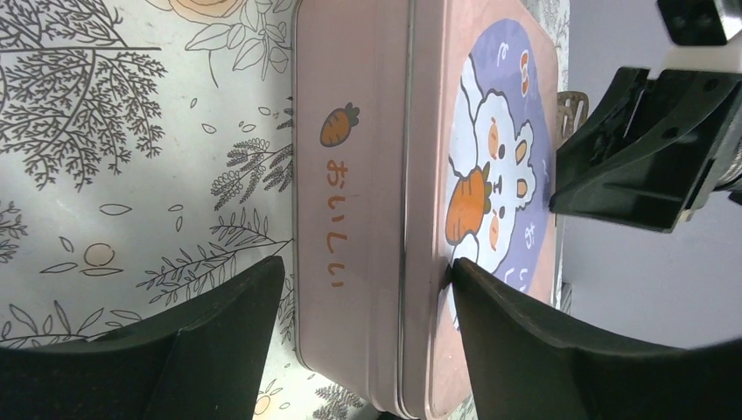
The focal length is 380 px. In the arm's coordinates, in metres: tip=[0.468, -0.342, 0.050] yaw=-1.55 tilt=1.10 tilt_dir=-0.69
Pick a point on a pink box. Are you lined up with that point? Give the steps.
Pink box: at (426, 74)
Spot straight below the gripper: (367, 261)
Error right in the image ≈ -0.007 m, after correcting for the viewing angle (in raw pixels, the point is right of the landing spot)
Error up in the image ≈ 0.066 m
Image right, in the arm's axes = (cos(yaw), sin(yaw)) = (cos(-1.55), sin(-1.55)) = (0.021, -1.000)
Image up, in the arm's axes = (-sin(yaw), cos(yaw)) = (1.000, 0.021)
Move = error right · image right + error up · image up = -0.007 · (0.021, -1.000) + 0.066 · (1.000, 0.021) = (0.066, 0.008) m
Target = tip + move = (0.468, -0.342) + (0.066, 0.008) = (0.534, -0.334) m
Distance to move = √(0.066² + 0.008²) = 0.066 m
Lined up (within 0.02 m)? 0.066 ≥ 0.02, so no
